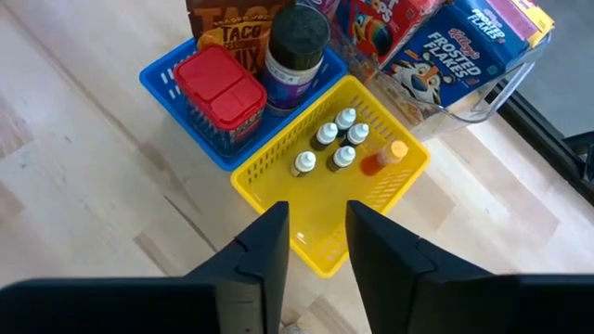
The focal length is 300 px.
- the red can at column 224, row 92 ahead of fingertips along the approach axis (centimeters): 14
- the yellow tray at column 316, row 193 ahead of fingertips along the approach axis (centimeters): 18
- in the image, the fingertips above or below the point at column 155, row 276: above
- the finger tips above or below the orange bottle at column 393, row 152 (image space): below
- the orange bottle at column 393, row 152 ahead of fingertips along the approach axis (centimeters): 16
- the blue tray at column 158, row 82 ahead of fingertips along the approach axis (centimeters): 17
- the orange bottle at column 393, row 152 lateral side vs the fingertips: right
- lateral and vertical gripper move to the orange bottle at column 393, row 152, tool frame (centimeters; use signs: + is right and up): (7, -3)
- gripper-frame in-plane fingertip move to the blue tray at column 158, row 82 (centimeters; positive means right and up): (-13, 3)
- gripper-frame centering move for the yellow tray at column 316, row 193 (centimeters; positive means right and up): (1, -8)
